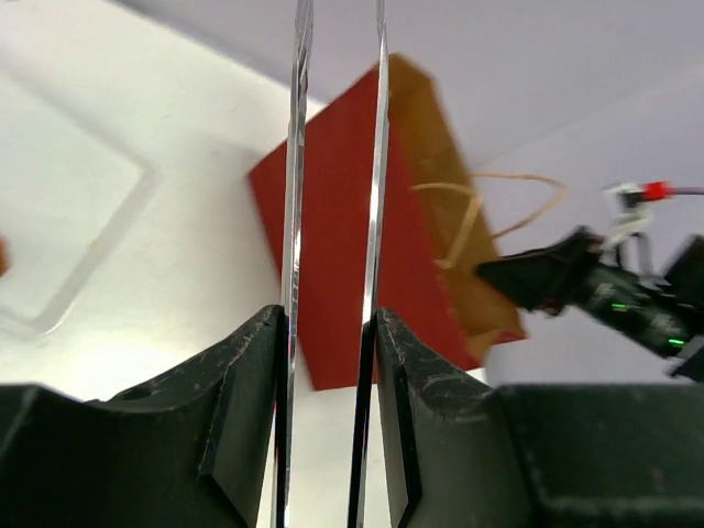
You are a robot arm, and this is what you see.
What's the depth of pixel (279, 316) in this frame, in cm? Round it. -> 14 cm.
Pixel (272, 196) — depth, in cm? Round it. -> 57 cm.
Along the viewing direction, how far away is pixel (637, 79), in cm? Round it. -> 76 cm.
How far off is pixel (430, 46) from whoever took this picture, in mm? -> 656 mm.
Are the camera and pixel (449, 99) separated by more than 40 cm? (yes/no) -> Yes.
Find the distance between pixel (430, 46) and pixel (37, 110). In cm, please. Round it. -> 53 cm.
